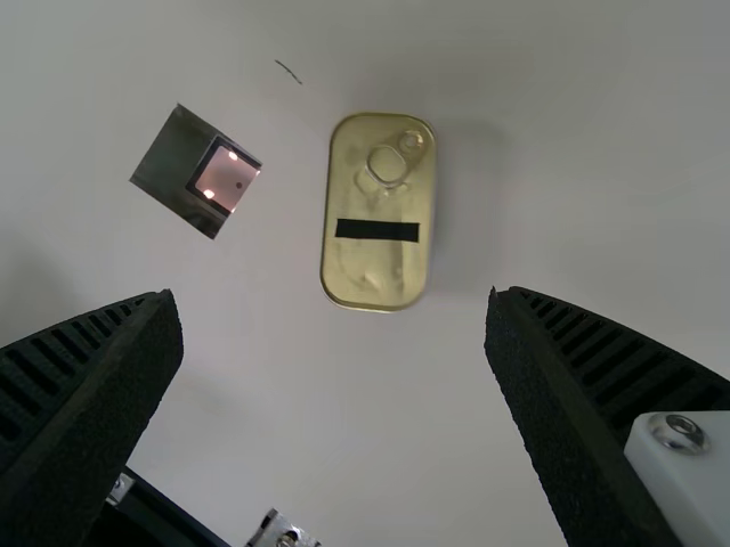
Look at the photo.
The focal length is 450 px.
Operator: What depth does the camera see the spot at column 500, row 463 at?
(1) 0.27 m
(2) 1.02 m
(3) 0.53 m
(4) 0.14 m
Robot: 1
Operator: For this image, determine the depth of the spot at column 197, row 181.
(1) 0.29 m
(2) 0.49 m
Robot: 1
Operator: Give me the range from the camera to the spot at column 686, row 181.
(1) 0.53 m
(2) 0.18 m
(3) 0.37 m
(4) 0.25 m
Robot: 4
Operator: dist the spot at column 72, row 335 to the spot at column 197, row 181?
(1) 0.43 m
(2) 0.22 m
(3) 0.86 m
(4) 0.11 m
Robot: 2
